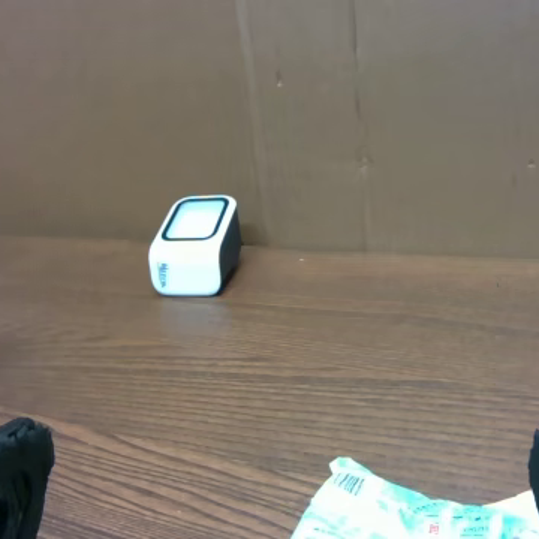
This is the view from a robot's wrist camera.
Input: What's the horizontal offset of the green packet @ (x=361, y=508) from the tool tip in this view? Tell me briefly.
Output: Taken left-right from the claw, the green packet @ (x=361, y=508) is located 3.4 centimeters right.
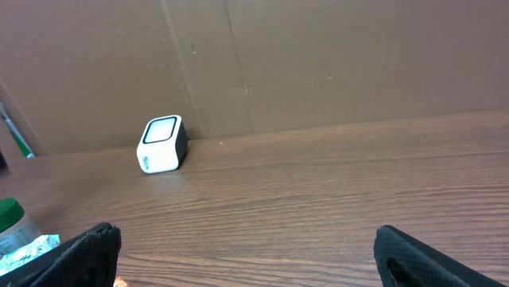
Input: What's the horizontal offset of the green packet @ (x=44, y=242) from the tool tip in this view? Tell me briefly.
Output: Taken left-right from the claw, the green packet @ (x=44, y=242) is located 30.4 centimeters left.
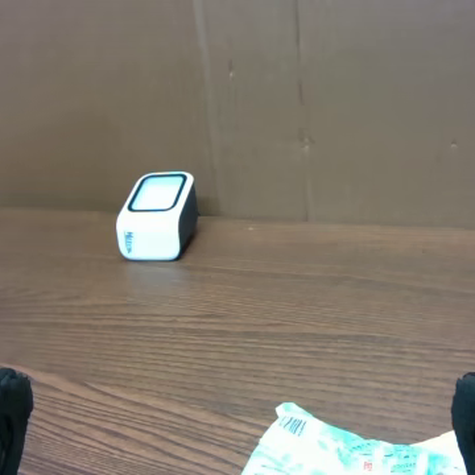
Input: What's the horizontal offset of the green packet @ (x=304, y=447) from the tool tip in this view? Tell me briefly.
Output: Taken left-right from the claw, the green packet @ (x=304, y=447) is located 3.4 centimeters right.
